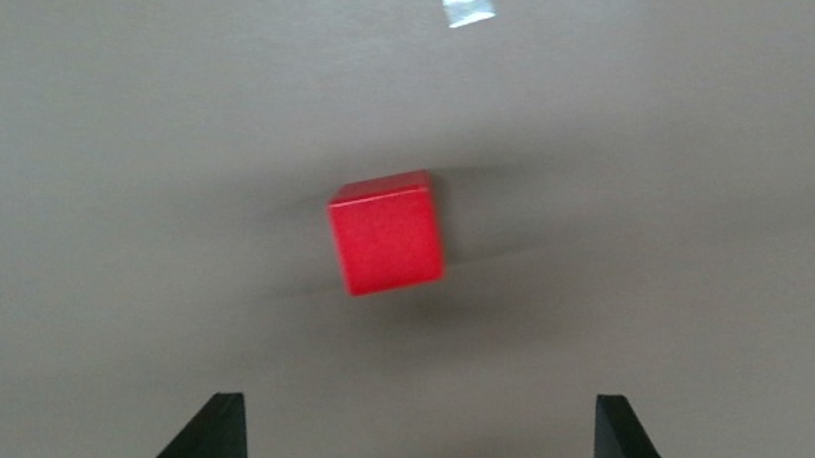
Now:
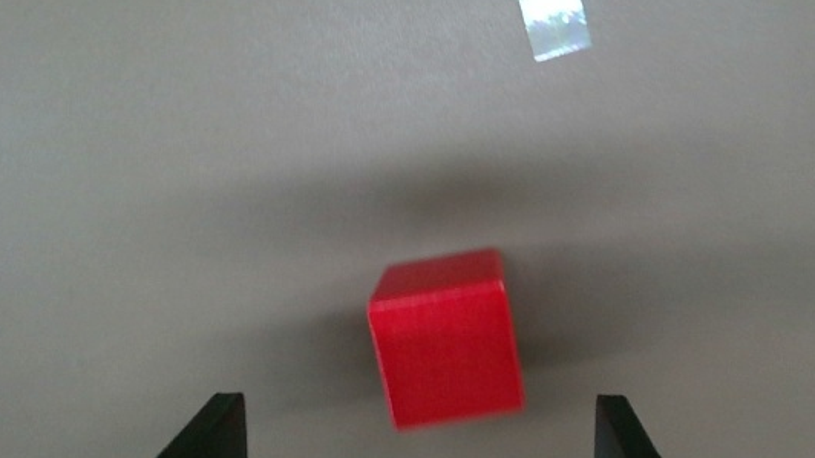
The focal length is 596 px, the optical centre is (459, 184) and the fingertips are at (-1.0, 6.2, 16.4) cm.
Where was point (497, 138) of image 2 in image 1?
[424, 87]
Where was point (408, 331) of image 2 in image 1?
[358, 221]
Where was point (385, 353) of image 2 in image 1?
[341, 238]
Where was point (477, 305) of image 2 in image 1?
[409, 203]
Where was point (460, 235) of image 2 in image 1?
[399, 161]
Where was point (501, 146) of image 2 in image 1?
[428, 93]
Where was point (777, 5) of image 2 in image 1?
out of view
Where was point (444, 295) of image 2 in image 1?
[384, 196]
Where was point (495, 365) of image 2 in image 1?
[423, 245]
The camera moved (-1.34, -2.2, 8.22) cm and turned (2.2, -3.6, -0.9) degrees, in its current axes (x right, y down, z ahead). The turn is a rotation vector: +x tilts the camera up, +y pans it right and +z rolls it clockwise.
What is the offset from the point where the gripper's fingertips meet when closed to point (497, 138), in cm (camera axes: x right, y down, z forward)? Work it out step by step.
Same point in image 1: (424, 87)
Lens distortion: small
Without the rotation = (424, 87) rotated by (-2.2, 3.6, 0.9) degrees = (463, 110)
Parallax in x = 463 - 497 = -34 px
Pixels from centre = 463 - 459 = 4 px
Depth = (focal length * move right - pixels from centre * move ahead) / parallax = (596 * (-1.34) - 4 * 8.22) / (-34) = (-798.64 - 32.88) / (-34) = -831.52 / (-34) = 24.5 cm
Right of the camera = (x - centre x) * depth / focal length = (497 - 459) * 24.5 / 596 = 1.6 cm
Down from the camera = (y - centre y) * depth / focal length = (138 - 184) * 24.5 / 596 = -1.9 cm
From the fingertips = (right, down, depth) - fingertips = (1.6, -1.9, 24.5) - (-1.0, 6.2, 16.4) = (2.6, -8.1, 8.1) cm
Is that point where the fingertips would close? no
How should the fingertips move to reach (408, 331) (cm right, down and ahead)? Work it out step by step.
Same point in image 1: (358, 221)
Lens distortion: small
Without the rotation = (358, 221) rotated by (-2.2, 3.6, 0.9) degrees = (395, 242)
Parallax in y = 242 - 331 = -89 px
Pixels from centre = 242 - 184 = 58 px
Depth = (focal length * move down - pixels from centre * move ahead) / parallax = (596 * (-2.2) - 58 * 8.22) / (-89) = (-1311.2 - 476.76) / (-89) = -1787.96 / (-89) = 20.1 cm
Right of the camera = (x - centre x) * depth / focal length = (408 - 459) * 20.1 / 596 = -1.7 cm
Down from the camera = (y - centre y) * depth / focal length = (331 - 184) * 20.1 / 596 = 5.0 cm
From the fingertips = (right, down, depth) - fingertips = (-1.7, 5.0, 20.1) - (-1.0, 6.2, 16.4) = (-0.7, -1.2, 3.7) cm
Is that point where the fingertips would close? no
